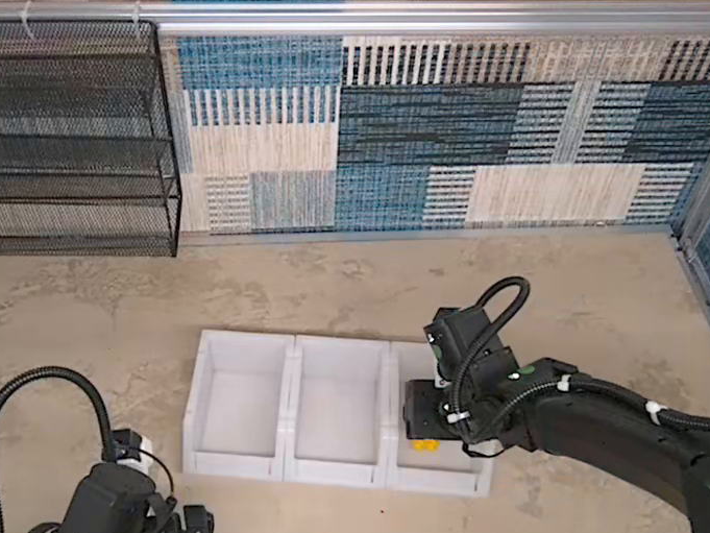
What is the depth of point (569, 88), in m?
1.082
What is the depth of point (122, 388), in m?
1.056
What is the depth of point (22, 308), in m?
1.156
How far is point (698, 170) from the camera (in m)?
1.185
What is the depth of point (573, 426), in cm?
63.8
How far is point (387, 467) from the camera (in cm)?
92.6
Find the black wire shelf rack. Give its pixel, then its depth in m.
(10, 138), 1.113 m
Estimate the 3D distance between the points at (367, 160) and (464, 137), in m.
0.142
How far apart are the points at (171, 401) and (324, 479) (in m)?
0.238
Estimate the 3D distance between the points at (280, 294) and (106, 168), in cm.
31.5
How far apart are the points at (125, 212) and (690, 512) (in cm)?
91.5
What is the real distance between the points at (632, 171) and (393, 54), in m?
0.429
